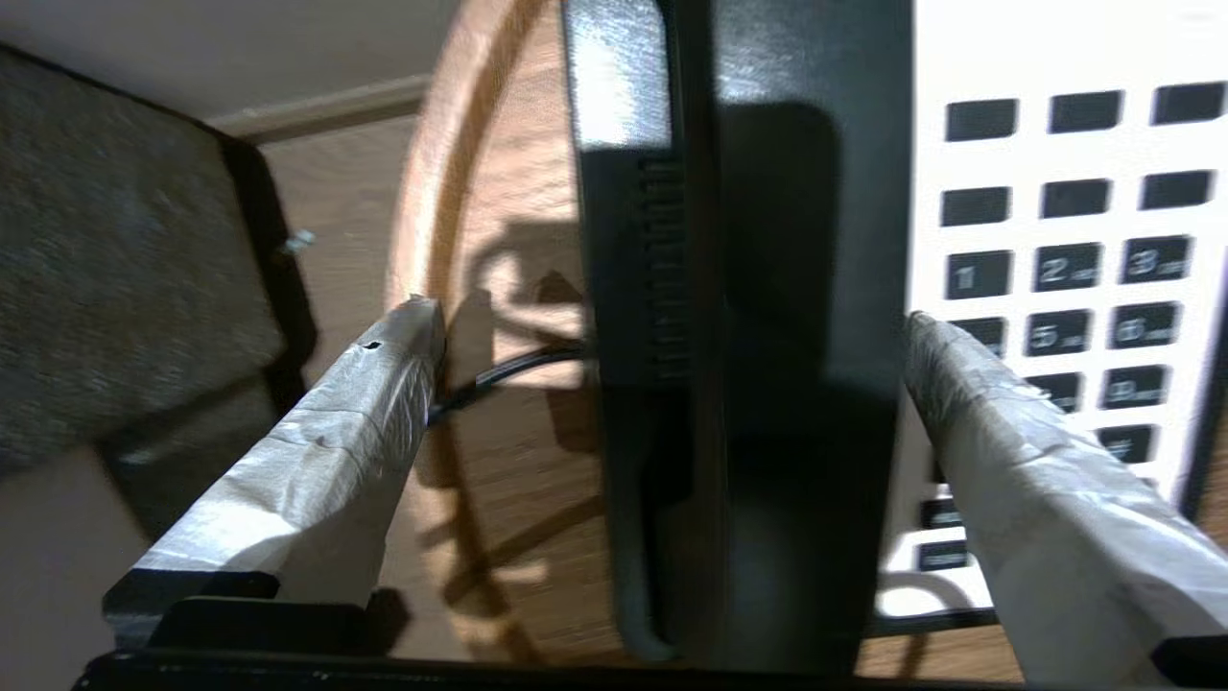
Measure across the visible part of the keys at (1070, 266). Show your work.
Actual size ≈ 1.4 cm
Edges: (1035, 270), (1098, 264)
Size in pixels = √((1098 - 1035)² + (270 - 264)²) = 63 px
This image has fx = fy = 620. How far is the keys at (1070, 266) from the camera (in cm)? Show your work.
Depth = focal length · actual size / size in pixels = 620 · 1.4 / 63 = 13.8 cm
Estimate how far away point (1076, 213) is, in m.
0.131
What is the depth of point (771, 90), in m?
0.112
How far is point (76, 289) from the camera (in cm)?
40.0
